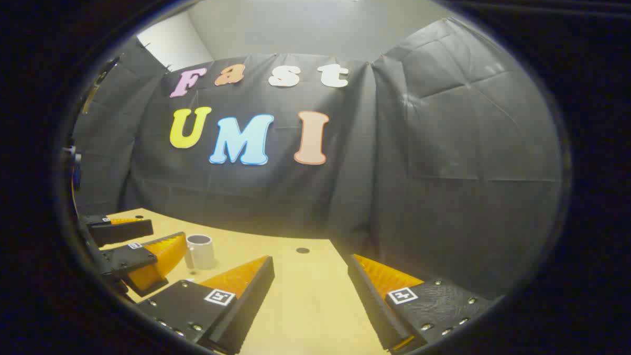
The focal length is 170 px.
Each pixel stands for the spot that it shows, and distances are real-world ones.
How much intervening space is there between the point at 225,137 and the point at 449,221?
1117 millimetres

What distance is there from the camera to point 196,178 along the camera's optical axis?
762 mm

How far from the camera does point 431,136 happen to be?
533mm

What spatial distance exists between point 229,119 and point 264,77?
0.419 m

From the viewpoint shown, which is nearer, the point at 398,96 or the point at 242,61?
the point at 398,96

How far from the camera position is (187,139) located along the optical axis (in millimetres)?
792

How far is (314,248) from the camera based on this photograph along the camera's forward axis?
22.77 inches

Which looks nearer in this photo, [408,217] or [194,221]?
[408,217]

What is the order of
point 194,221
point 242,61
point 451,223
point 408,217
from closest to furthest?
point 451,223
point 408,217
point 194,221
point 242,61

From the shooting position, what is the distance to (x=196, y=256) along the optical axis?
307mm

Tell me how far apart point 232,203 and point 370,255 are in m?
0.758

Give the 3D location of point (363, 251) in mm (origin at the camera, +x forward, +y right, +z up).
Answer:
(794, 259, -451)

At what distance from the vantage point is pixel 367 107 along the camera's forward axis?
2.934 ft

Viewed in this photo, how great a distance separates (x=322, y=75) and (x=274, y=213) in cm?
102.0

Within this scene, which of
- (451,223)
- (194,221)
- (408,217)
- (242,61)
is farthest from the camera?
(242,61)

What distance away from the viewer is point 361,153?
85.5 centimetres

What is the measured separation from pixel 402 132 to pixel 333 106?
43.3 centimetres

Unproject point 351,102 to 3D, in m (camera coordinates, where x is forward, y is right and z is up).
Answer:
(0.910, 0.222, 0.515)

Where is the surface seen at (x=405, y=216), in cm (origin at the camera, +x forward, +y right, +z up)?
(60.6, 37.2, -18.3)

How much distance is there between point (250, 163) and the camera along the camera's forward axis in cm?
79.9

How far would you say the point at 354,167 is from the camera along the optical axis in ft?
2.772

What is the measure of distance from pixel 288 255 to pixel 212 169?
63.8 cm

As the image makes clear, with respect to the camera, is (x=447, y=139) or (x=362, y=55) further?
(x=362, y=55)
